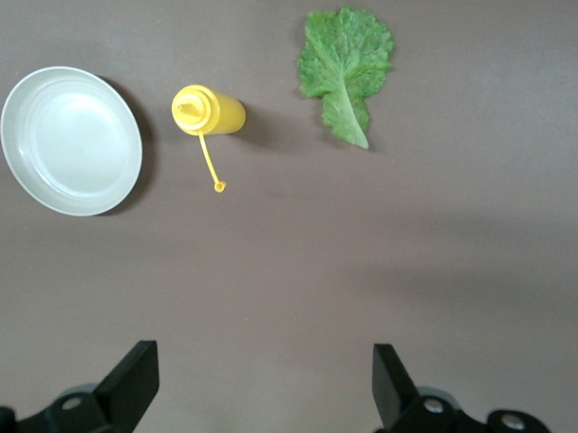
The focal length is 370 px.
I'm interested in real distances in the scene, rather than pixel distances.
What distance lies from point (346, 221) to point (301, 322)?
17.1 centimetres

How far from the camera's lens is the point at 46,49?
0.50 m

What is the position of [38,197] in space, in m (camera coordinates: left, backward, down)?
(0.358, -0.524, -0.028)

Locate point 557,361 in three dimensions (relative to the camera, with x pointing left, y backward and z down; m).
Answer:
(-0.396, -0.531, 0.213)

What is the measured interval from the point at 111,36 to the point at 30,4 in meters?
0.11

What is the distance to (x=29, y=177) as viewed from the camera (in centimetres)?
52.4

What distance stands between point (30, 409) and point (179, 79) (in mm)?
628

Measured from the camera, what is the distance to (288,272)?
53.9 cm

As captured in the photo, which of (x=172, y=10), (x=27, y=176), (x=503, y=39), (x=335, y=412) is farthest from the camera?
(x=335, y=412)

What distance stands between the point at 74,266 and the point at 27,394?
0.892 feet

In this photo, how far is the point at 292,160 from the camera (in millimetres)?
499

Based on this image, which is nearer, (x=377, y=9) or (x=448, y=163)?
(x=377, y=9)

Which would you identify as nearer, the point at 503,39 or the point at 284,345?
the point at 503,39

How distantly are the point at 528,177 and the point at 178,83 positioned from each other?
47.8 centimetres

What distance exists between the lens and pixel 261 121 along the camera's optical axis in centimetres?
49.1

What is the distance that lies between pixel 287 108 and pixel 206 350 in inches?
15.41

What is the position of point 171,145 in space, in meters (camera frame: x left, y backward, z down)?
(0.163, -0.511, -0.098)

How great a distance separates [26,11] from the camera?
1.597ft

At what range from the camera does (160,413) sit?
62.2cm

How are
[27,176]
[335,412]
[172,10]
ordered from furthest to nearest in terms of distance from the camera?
[335,412] > [27,176] > [172,10]

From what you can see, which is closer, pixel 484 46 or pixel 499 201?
pixel 484 46

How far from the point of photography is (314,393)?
0.58 meters

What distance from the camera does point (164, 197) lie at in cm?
52.9
